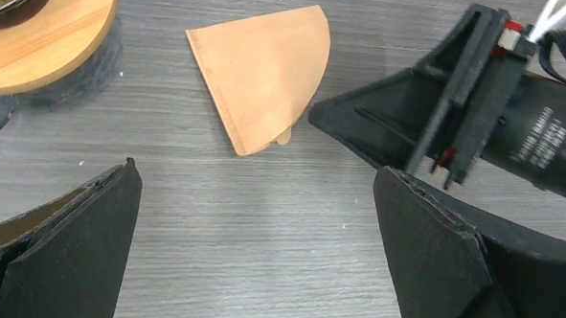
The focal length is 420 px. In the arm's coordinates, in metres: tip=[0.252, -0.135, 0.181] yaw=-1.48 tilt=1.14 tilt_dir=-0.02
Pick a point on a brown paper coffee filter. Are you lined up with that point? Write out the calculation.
Brown paper coffee filter: pixel (260, 55)
Going straight down, the gripper lands at: (210, 209)
Gap right in the image ~ 0.036 m
Gap up in the image ~ 0.124 m
Image right, in the arm's axes = (cos(yaw), sin(yaw)) = (cos(-1.48), sin(-1.48)) = (0.091, -0.996)
Image up, in the arm's axes = (-sin(yaw), cos(yaw)) = (0.996, 0.091)
Move = gap right * image right + gap up * image up = 0.036 * (0.091, -0.996) + 0.124 * (0.996, 0.091) = (0.127, -0.025) m
Goal = tip + move = (0.252, -0.135) + (0.127, -0.025) = (0.379, -0.160) m
Distance to move = sqrt(0.127**2 + (-0.025)**2) = 0.129 m
Lined up (within 0.02 m)? 0.129 >= 0.02, so no
